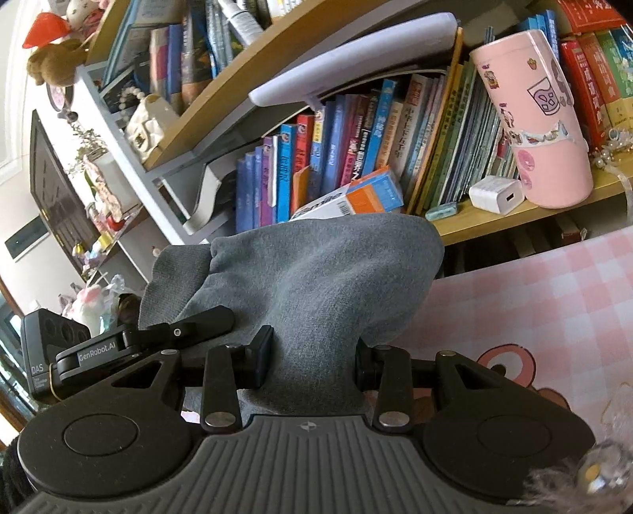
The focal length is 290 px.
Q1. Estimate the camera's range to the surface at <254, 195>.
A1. 47.5 cm

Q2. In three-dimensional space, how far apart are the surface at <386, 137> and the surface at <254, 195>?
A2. 24.0 cm

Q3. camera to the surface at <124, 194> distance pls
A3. 50.4 cm

